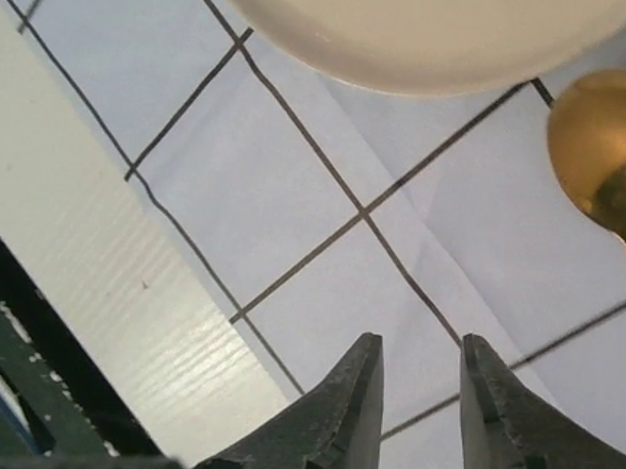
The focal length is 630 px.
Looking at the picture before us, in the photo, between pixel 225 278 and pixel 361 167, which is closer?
pixel 361 167

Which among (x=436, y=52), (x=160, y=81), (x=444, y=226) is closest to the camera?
(x=436, y=52)

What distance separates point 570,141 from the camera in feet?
0.581

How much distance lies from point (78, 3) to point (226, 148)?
0.091 meters

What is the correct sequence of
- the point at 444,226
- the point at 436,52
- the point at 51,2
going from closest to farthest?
the point at 436,52 < the point at 444,226 < the point at 51,2

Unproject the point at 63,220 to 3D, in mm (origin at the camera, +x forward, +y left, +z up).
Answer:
(341, 122, 6)

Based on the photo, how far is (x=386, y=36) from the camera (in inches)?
8.43

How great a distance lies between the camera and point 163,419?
1.138ft

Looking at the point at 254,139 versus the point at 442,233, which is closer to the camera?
the point at 442,233

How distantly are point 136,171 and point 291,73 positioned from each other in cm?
9.7

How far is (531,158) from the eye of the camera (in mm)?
204

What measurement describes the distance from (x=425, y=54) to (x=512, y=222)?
0.211 feet

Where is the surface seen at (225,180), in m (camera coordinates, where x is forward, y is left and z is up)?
(0.278, 0.035, 0.023)

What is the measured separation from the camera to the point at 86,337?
36.0cm

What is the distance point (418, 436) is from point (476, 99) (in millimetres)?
143

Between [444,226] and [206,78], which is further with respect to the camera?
[206,78]

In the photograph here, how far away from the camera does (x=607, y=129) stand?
16.9 cm

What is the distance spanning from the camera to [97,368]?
36.4cm

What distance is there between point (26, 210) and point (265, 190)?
153mm

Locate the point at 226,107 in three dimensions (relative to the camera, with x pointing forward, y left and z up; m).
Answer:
(0.268, 0.033, 0.051)

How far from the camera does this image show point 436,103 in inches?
8.58

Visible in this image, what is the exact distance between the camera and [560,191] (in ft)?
0.661
